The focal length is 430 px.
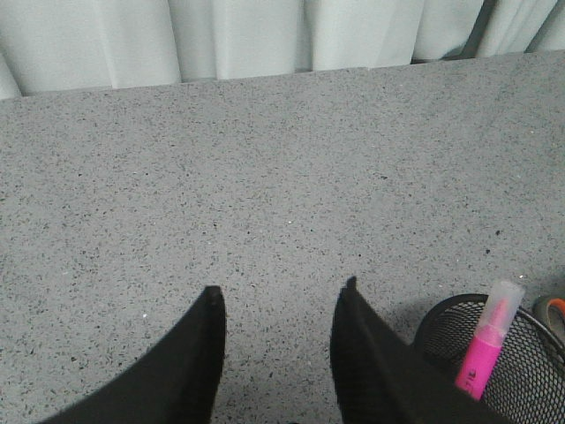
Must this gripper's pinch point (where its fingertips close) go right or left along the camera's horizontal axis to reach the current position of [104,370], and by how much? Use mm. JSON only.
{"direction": "left", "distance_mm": 117}

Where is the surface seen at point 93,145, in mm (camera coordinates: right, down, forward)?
(-175, -45, 403)

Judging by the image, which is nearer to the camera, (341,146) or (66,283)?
(66,283)

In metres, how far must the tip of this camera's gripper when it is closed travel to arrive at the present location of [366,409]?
0.03

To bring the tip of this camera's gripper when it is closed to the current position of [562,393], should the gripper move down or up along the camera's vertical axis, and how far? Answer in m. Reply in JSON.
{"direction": "down", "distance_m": 0.070}

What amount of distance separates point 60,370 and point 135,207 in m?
0.13

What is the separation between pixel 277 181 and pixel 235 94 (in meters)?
0.12

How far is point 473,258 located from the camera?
0.38 metres

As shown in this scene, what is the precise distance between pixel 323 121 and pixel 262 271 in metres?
0.19

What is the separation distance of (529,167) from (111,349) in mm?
424

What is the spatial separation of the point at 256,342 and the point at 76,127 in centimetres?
26.3

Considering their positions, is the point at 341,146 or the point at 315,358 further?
the point at 341,146

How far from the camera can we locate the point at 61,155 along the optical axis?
0.39 meters

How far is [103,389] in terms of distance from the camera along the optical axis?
2.67 inches

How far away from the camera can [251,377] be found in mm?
298

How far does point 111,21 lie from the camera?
0.38 metres

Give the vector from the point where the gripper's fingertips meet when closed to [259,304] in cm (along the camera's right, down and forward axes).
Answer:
(-1.7, 5.0, 21.4)

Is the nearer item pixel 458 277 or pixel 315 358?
pixel 315 358

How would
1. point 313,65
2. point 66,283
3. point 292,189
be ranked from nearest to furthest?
1. point 66,283
2. point 292,189
3. point 313,65

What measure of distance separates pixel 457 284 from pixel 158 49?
0.35m

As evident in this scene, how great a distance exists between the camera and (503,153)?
0.46 meters

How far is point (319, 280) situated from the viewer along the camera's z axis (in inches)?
13.72

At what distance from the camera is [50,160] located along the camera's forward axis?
1.271 ft

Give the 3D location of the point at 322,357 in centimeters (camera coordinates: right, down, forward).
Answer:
(2.8, 11.6, 31.2)

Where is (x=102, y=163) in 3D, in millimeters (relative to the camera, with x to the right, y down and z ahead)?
(-161, -27, 392)

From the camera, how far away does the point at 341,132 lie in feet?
1.49

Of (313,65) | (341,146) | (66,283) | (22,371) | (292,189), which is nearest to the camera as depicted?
(22,371)
